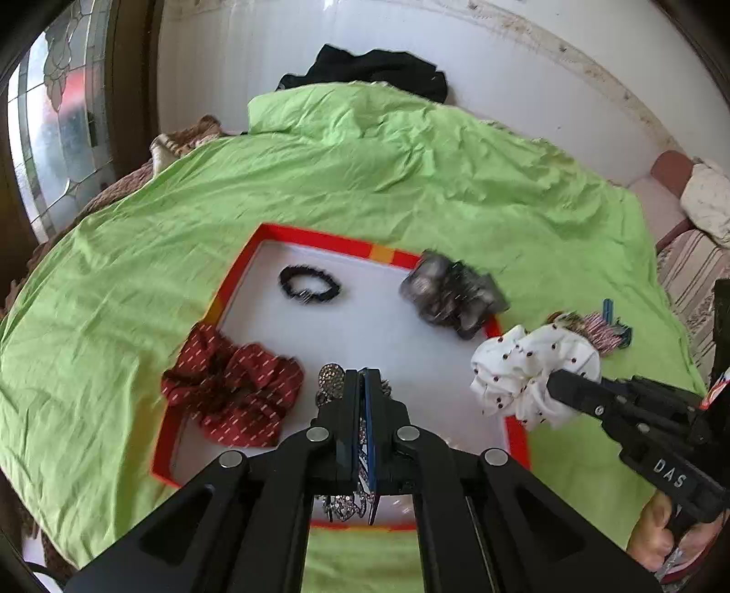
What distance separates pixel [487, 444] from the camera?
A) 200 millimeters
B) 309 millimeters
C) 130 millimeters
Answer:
A)
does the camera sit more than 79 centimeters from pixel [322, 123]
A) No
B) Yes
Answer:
A)
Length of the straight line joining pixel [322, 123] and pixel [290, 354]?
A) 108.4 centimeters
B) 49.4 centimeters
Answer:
B)
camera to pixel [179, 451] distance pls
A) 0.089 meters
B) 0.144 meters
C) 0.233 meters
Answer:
B)
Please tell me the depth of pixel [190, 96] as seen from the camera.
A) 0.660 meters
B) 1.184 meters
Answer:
A)
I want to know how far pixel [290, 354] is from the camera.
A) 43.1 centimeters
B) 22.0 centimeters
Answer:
B)
